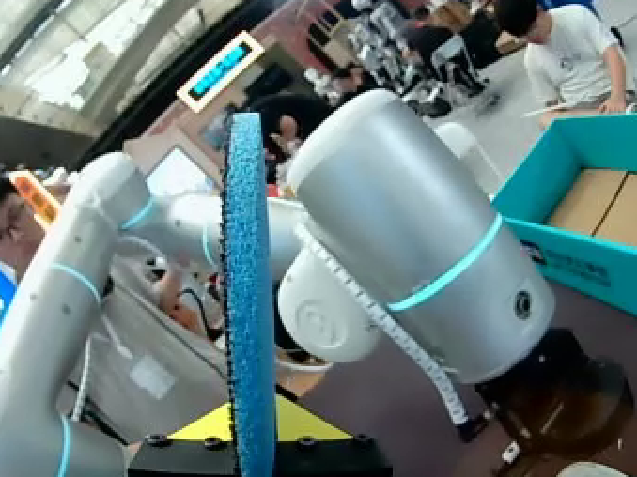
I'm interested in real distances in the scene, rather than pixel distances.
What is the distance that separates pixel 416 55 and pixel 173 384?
13.686 ft

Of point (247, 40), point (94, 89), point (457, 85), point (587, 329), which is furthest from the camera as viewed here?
point (247, 40)

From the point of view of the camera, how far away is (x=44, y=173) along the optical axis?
18.926 ft

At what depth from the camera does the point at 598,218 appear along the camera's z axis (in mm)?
618

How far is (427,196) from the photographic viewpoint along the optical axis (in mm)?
216

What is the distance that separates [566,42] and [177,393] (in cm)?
189.2

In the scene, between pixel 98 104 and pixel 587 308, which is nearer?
pixel 587 308

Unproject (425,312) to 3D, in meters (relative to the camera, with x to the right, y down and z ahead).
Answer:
(0.063, 0.042, 0.222)

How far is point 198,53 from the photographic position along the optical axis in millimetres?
6648

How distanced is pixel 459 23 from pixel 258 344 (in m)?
5.641

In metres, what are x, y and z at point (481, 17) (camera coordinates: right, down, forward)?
(2.248, -2.881, 4.327)

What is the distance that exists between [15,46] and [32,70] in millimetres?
606

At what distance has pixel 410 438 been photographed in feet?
1.994

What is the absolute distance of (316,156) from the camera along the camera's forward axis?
227 mm

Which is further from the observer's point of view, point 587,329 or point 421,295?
point 587,329

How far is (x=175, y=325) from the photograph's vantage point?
1.002 meters

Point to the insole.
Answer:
[245, 301]

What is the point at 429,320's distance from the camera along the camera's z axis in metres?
0.223
